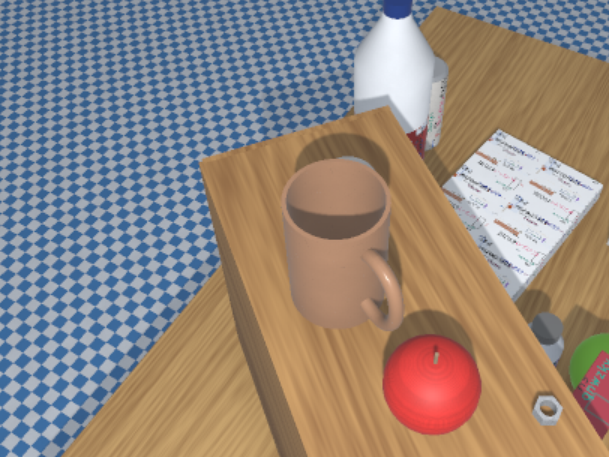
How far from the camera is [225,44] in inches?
92.54

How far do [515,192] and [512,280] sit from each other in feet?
0.445

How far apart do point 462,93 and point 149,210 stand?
42.10 inches

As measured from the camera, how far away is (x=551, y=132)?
41.40 inches

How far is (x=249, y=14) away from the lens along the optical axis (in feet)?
8.002

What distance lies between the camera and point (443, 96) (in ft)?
3.177

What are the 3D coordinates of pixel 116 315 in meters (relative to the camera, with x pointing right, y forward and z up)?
(-0.433, 1.770, -0.199)

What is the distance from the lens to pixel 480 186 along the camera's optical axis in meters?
0.961

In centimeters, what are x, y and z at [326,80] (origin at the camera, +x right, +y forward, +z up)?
(6.5, 222.9, 44.3)

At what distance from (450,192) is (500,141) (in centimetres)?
11.7

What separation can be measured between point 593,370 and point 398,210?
8.92 inches

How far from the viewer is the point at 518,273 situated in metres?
0.879

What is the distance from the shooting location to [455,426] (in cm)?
46.1

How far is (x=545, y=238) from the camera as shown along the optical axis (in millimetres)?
906

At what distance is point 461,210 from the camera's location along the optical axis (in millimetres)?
939

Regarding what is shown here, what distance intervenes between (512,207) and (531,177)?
5.9 centimetres

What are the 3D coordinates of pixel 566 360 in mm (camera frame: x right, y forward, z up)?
(291, 841, -147)
